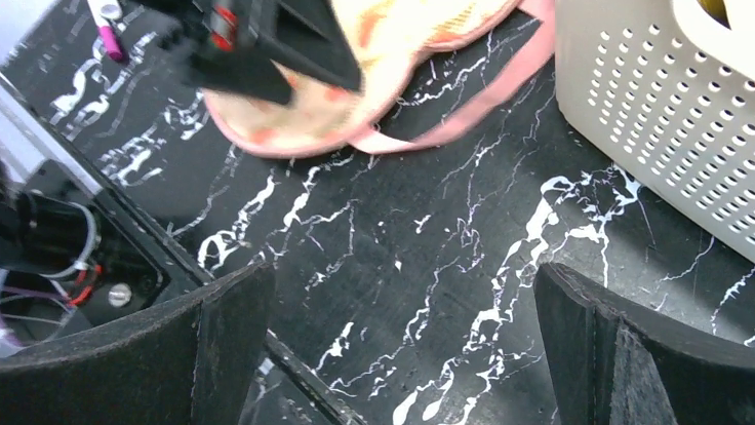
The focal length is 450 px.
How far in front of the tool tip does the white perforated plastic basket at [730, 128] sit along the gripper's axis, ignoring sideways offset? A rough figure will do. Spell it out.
six centimetres

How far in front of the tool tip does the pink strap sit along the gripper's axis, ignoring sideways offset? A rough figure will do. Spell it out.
twenty-three centimetres

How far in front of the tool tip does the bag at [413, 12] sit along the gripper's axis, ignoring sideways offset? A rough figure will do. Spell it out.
twenty-four centimetres

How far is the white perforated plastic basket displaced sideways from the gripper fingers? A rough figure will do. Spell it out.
right: fourteen centimetres

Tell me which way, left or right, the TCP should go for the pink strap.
right

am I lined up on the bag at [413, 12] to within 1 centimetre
no

